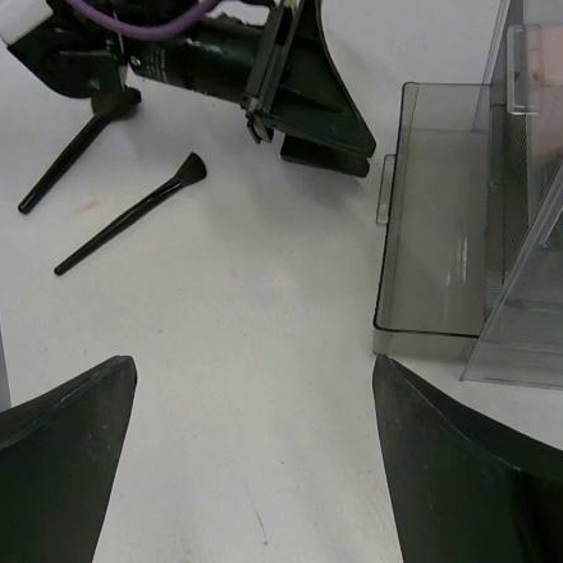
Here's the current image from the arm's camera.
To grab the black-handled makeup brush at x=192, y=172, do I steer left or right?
Pretty sure it's left.
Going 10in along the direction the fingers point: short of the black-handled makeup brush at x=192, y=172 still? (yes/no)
Yes.
